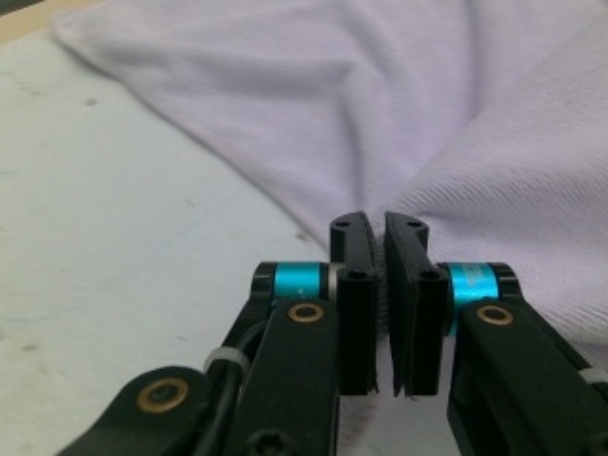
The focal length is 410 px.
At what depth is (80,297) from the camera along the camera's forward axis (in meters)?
0.176

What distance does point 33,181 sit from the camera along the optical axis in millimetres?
213

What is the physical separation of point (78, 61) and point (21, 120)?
56 millimetres

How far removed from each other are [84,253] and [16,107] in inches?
4.70

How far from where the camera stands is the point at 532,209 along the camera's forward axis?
13.1cm

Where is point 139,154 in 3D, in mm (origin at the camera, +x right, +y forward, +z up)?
(-84, 220, 38)

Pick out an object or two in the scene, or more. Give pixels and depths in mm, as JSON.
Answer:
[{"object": "towel", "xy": [542, 160], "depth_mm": 131}]

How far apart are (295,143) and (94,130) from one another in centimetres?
11.0

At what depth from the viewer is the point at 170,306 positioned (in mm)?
171

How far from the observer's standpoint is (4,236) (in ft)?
0.641

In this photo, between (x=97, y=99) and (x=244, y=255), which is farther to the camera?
(x=97, y=99)

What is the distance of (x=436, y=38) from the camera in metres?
0.269

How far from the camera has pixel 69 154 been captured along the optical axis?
0.223 meters

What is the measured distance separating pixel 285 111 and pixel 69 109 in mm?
123

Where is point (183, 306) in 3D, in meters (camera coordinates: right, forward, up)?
(-0.048, 0.171, -0.032)

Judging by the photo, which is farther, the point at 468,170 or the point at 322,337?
the point at 468,170

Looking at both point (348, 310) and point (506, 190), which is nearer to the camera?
point (348, 310)

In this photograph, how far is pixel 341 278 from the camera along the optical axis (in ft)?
0.272
